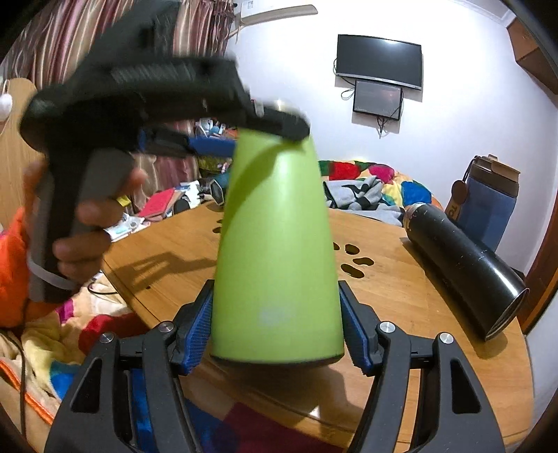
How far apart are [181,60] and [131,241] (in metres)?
0.25

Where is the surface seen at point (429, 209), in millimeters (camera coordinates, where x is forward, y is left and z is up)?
(229, -204, 30)

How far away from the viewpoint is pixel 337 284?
0.10 meters

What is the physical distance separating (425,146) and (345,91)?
2.744 ft

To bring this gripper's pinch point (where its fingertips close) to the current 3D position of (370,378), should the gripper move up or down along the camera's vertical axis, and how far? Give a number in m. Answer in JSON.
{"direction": "down", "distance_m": 0.057}

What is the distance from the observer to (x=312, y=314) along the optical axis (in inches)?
3.13

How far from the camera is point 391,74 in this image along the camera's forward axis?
1193mm

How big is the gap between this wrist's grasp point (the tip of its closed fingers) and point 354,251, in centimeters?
16.3

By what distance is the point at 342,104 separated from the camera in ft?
5.20

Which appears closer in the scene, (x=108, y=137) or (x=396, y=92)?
(x=108, y=137)

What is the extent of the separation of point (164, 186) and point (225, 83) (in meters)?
2.01

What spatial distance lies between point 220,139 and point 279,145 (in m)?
0.08

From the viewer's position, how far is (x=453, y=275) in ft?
0.52

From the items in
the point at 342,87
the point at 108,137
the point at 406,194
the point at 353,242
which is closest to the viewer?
the point at 108,137

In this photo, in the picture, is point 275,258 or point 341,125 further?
point 341,125

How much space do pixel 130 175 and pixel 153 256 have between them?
0.450ft

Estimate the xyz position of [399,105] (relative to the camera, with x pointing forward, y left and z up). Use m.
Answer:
(1.285, -1.001, 1.010)

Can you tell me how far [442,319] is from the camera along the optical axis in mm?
141

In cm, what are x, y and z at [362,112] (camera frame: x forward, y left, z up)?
(149.0, -73.2, 100.0)

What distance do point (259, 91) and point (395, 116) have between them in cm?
136.3

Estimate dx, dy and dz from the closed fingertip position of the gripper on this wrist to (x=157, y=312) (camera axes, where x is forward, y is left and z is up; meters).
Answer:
(0.015, 0.094, -0.027)

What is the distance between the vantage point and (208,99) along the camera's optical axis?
0.242ft

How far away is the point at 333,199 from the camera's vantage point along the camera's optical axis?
0.71m

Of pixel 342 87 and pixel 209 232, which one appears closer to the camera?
pixel 209 232

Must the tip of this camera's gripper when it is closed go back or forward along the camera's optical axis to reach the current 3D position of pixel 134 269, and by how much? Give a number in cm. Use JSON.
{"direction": "forward", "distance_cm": 6.0}

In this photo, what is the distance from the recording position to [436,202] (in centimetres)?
72.9

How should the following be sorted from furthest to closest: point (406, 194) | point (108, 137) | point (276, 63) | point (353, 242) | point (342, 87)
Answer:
point (276, 63) → point (342, 87) → point (406, 194) → point (353, 242) → point (108, 137)
